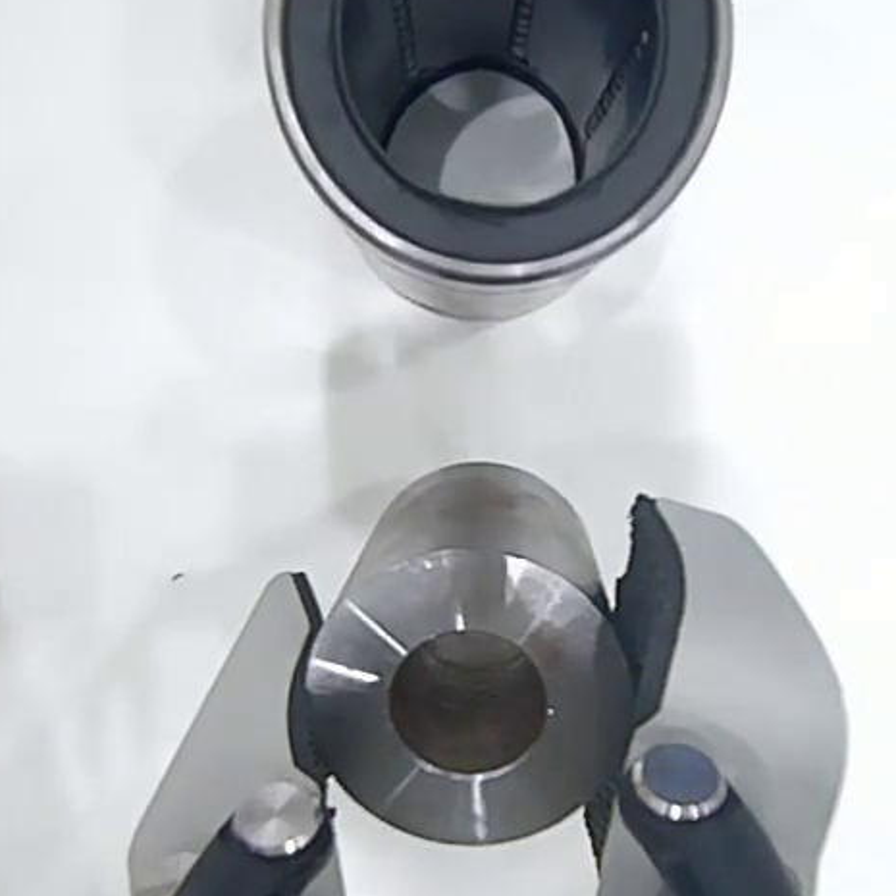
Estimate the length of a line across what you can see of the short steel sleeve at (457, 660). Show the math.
Physical span ≈ 3.4 cm
Endpoints: (309, 706), (606, 615)
Span in the image = sqrt((606 - 309)^2 + (706 - 615)^2) = 311 px
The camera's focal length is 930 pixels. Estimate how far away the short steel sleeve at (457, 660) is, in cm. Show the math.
Depth = focal length * physical span / span in the image = 930 * 3.4 / 311 = 10.2 cm
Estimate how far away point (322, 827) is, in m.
0.091
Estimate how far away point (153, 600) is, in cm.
18.1
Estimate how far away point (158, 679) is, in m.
0.184
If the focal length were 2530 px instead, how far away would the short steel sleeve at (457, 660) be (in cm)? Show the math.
Depth = focal length * physical span / span in the image = 2530 * 3.4 / 311 = 27.7 cm
